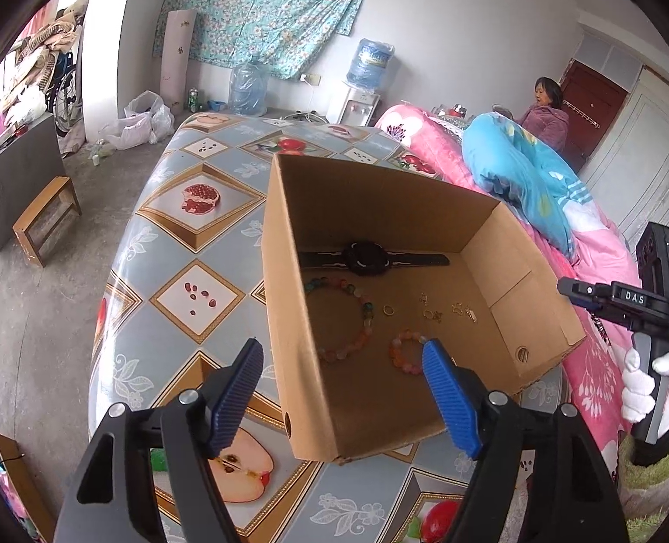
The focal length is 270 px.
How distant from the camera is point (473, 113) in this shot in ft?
6.262

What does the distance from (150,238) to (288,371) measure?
0.715ft

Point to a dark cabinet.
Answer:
[21,176]

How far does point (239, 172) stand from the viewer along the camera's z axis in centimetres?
35.5

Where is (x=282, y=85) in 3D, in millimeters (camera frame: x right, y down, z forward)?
(-386, -1371, 1611)

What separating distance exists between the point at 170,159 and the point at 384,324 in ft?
1.272

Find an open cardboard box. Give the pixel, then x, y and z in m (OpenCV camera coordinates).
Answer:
[296, 315], at (-0.018, 0.021, 0.125)

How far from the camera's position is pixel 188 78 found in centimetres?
133.8

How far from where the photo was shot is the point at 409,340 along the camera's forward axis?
261mm

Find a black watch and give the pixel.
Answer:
[368, 258]

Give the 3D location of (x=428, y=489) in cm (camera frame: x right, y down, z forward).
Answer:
(8.2, 19.2, 16.7)

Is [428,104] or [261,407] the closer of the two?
[261,407]

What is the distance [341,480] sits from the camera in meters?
0.162

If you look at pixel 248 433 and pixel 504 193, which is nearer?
pixel 248 433

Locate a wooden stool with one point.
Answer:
[47,219]

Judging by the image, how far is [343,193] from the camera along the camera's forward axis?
25.2cm

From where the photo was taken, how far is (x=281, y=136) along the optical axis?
464mm

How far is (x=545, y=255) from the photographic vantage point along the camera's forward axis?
1.468ft

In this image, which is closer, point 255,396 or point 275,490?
point 275,490

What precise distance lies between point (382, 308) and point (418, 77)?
7.217ft

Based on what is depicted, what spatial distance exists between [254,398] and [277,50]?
2048mm

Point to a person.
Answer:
[547,110]

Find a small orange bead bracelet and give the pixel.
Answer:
(398, 356)
